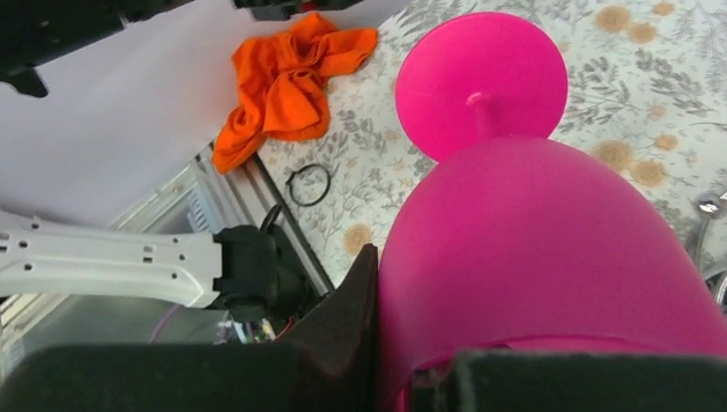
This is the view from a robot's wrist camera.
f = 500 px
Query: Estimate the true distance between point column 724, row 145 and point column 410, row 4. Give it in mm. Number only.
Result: 447
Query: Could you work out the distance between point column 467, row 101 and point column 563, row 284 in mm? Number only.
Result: 137
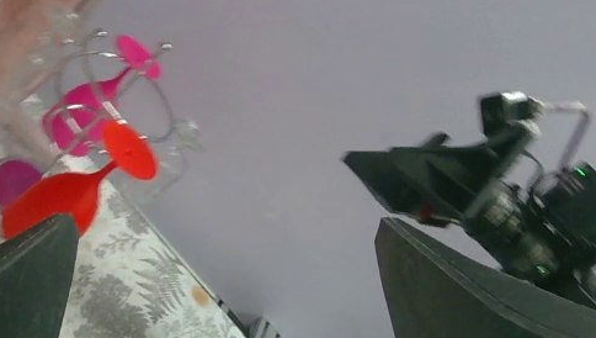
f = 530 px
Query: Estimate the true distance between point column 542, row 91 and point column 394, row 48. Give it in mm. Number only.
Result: 219
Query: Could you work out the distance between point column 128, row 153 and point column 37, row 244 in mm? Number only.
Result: 429
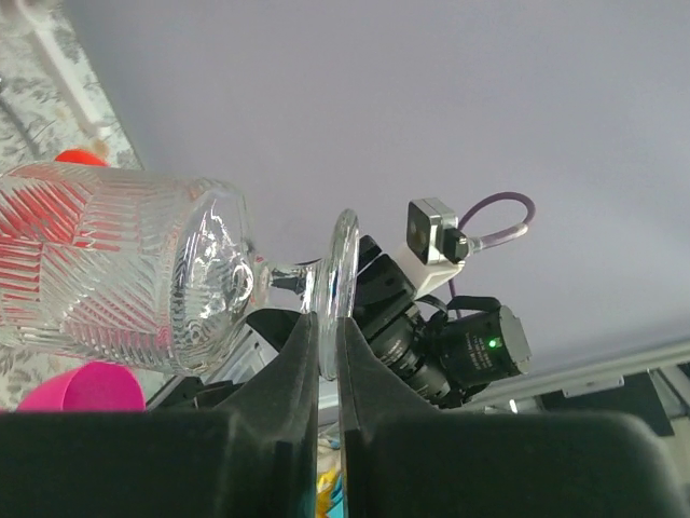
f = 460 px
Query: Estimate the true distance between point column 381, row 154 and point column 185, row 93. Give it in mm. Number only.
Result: 365
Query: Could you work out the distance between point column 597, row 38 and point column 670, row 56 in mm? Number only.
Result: 100
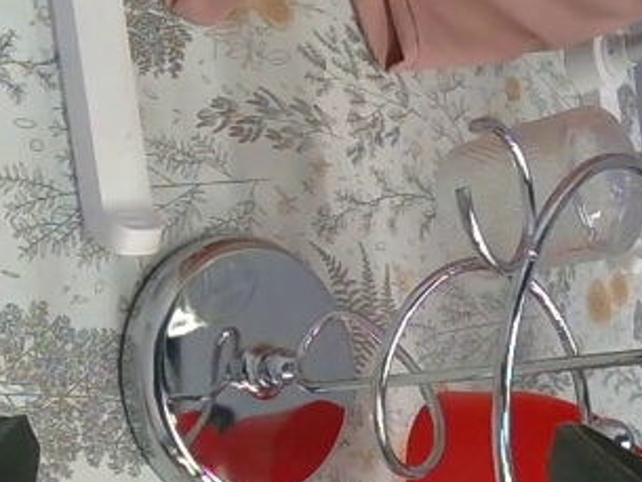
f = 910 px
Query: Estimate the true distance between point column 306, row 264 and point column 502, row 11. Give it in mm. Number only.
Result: 248
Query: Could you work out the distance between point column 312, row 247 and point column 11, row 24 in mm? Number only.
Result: 209
